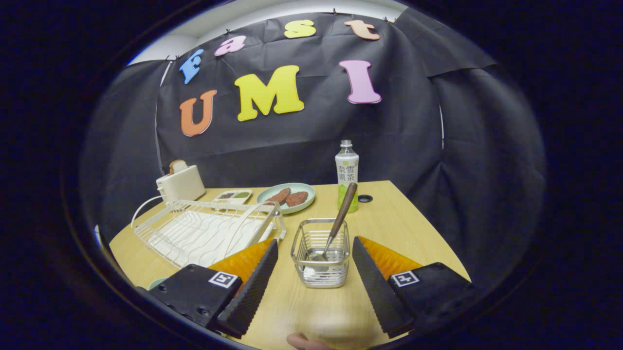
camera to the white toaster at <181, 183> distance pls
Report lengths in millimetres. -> 474
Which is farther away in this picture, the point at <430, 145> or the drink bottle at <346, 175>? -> point at <430, 145>
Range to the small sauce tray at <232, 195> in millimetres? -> 601
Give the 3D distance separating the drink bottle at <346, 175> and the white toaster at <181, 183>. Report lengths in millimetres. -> 646
